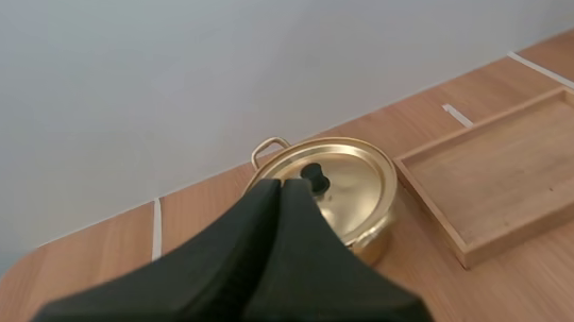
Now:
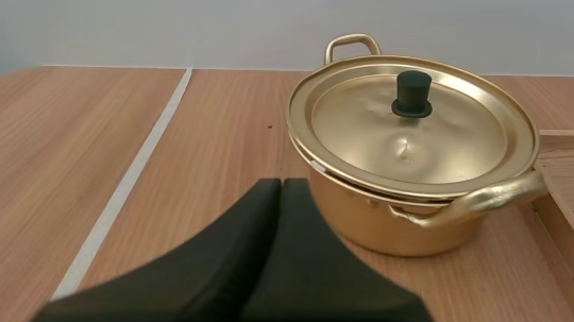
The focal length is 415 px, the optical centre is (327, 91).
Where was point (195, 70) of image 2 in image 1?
[161, 198]
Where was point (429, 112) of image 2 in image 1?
[329, 185]
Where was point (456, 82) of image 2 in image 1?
[341, 148]
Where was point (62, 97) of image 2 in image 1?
[68, 267]
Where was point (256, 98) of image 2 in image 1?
[217, 203]
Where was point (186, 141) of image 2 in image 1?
hidden
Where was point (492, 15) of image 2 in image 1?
[359, 72]
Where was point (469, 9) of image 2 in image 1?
[341, 74]
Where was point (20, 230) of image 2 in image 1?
out of view
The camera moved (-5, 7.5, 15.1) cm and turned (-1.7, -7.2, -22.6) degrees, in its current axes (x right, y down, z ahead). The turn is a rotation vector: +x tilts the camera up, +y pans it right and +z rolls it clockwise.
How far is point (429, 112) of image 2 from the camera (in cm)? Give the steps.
In image 1: (329, 185)
Lens distortion: small
Corrected for the turn = (329, 185) rotated by (1.7, 7.2, 22.6) degrees = (346, 176)
Shift in x = 346 - 429 = -83 px
Pixels from centre = 346 - 327 = 19 px
Depth = (focal length * move right - pixels from centre * move ahead) / shift = (415 * (-5) - 19 * 15.1) / (-83) = (-2075 - 286.9) / (-83) = -2361.9 / (-83) = 28.5 cm
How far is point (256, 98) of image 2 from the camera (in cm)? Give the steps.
In image 1: (217, 203)
Lens distortion: small
Corrected for the turn = (217, 203) rotated by (1.7, 7.2, 22.6) degrees = (240, 148)
Shift in y = 148 - 98 = 50 px
Pixels from centre = 148 - 91 = 57 px
Depth = (focal length * move down - pixels from centre * move ahead) / shift = (415 * 7.5 - 57 * 15.1) / 50 = (3112.5 - 860.7) / 50 = 2251.8 / 50 = 45.0 cm
